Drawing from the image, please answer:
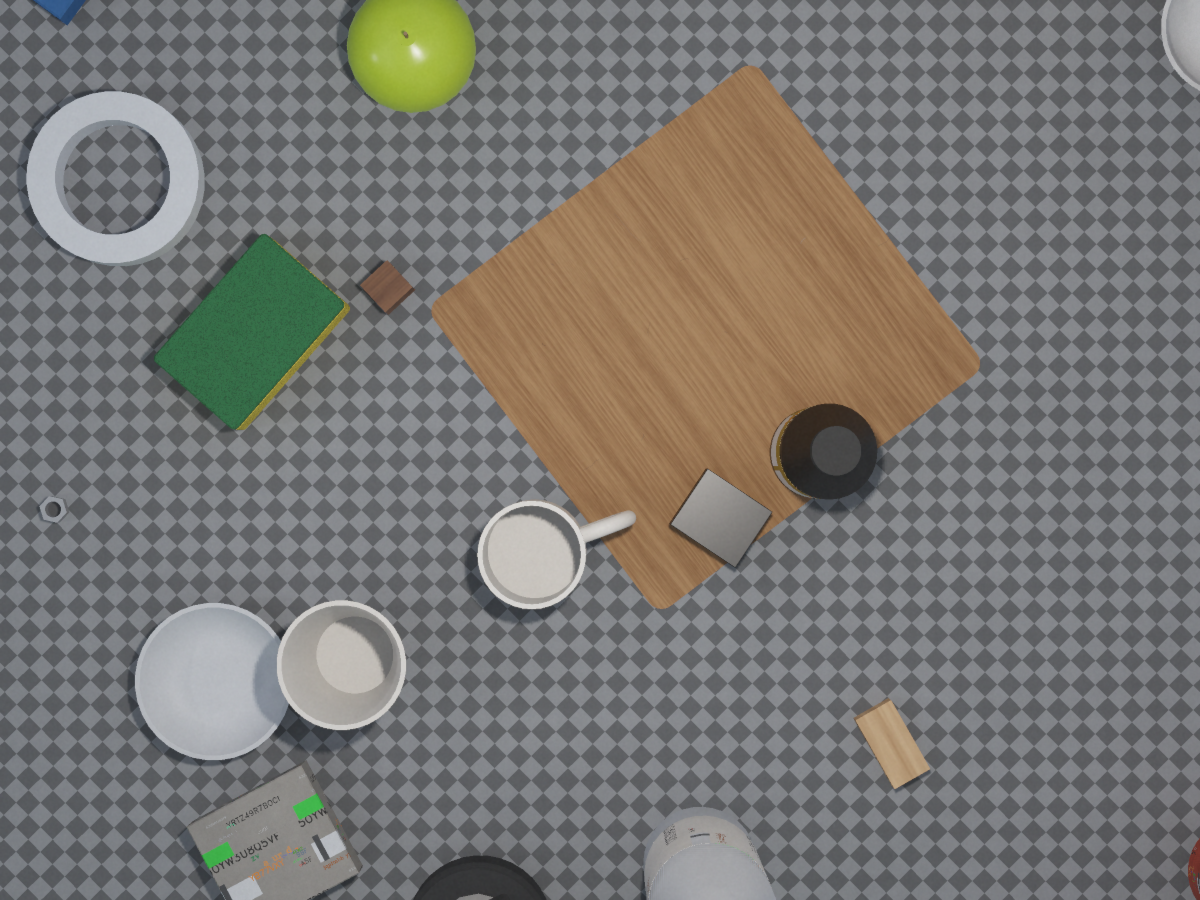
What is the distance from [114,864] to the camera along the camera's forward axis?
1541 mm

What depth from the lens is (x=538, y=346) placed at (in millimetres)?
1543

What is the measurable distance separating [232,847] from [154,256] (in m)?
0.394

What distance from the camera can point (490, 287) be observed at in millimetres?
1544

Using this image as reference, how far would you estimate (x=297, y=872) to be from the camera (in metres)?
1.512

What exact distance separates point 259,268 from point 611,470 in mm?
267

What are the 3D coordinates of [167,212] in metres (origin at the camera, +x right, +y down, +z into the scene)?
(-0.285, -0.156, 1.521)

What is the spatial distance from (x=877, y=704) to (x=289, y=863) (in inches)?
15.84

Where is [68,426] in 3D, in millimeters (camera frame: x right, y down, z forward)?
(-355, -16, 1544)

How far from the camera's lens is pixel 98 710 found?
1.542 metres

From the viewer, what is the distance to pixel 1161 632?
5.061ft

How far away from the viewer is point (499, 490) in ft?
5.063

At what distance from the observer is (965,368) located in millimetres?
1543

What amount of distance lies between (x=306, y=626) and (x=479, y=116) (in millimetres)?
359
